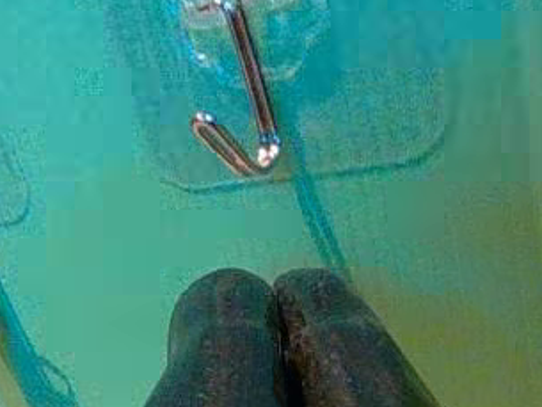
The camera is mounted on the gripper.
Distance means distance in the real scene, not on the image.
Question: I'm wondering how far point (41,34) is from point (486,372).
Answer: Roughly 3.6 inches

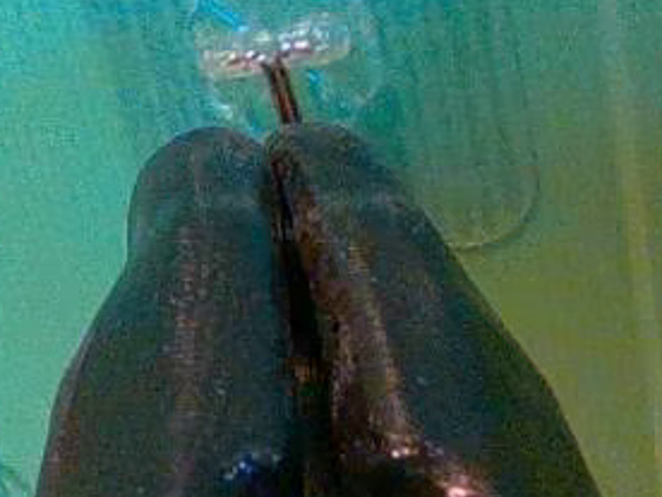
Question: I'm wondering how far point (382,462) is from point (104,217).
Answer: Roughly 3.3 inches

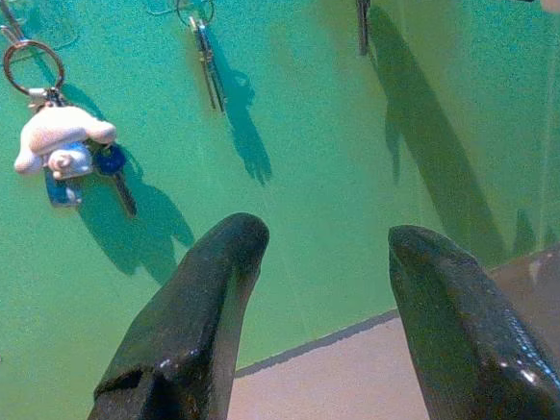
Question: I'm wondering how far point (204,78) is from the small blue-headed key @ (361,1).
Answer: Roughly 4.2 inches

